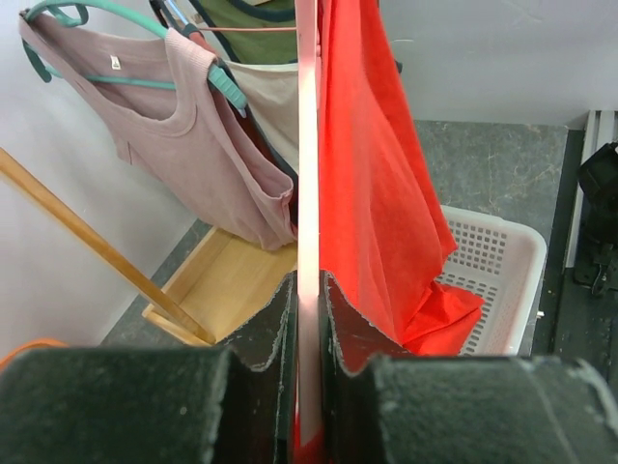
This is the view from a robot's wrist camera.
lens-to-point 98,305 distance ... 729 mm
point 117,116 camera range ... 498 mm
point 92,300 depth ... 716 mm
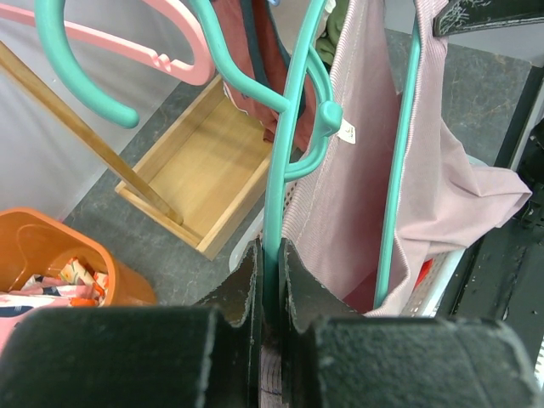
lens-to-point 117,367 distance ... 31 mm
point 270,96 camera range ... 134 mm
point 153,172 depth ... 687 mm
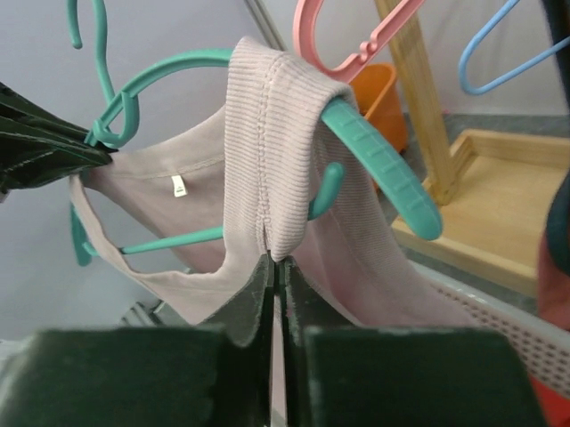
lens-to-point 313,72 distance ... 111 mm
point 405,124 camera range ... 702 mm
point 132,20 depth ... 711 mm
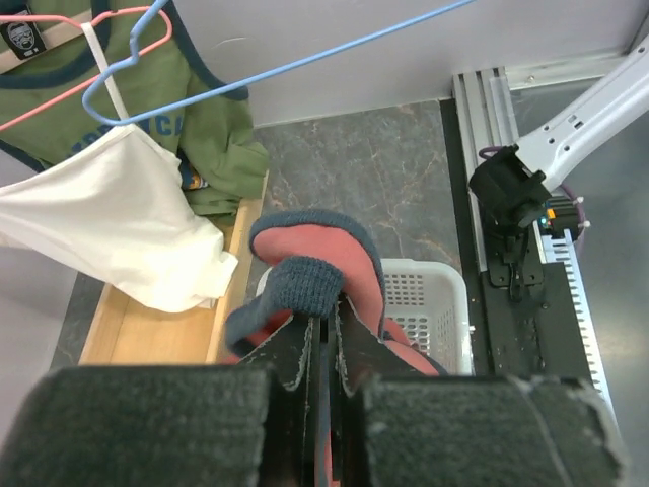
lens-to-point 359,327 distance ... 102 mm
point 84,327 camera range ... 703 mm
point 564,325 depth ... 516 mm
